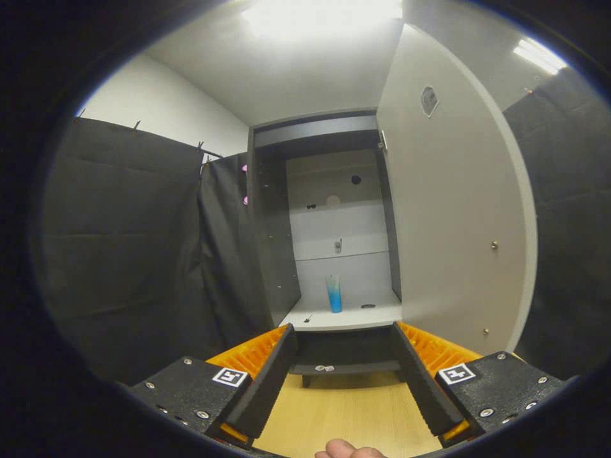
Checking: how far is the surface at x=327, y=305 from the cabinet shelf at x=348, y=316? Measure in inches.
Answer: Looks like 4.9 in.
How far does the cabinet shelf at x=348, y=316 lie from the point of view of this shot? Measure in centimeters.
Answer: I'd say 50.1 cm.
